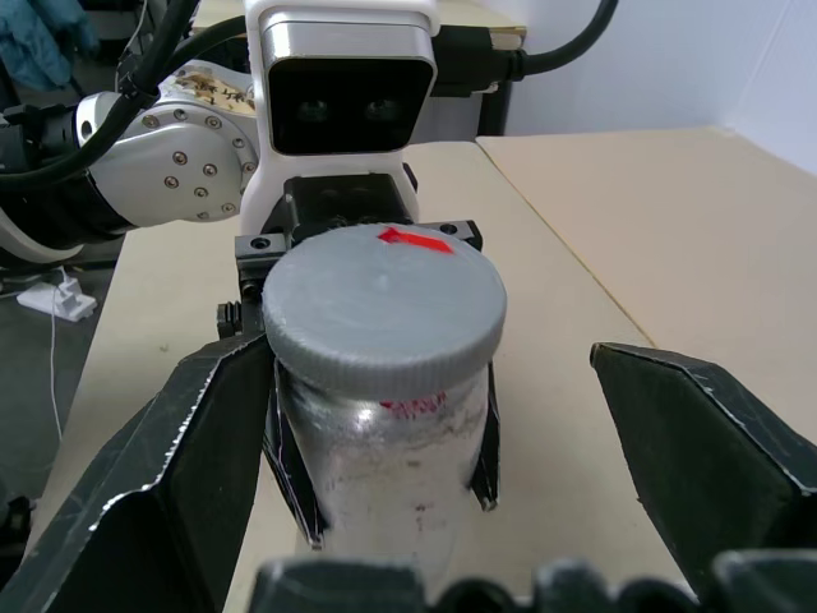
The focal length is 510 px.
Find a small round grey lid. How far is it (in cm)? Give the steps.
Position in the image: (381, 312)
Endpoints: (263, 312), (504, 312)
Span in pixels = 504 - 263 = 241 px
Real span ~ 4.2 cm
Depth = focal length * real span / span in pixels = 510 * 4.2 / 241 = 8.9 cm
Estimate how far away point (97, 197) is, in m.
0.213
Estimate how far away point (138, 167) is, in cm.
20.3
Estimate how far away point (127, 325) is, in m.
0.360
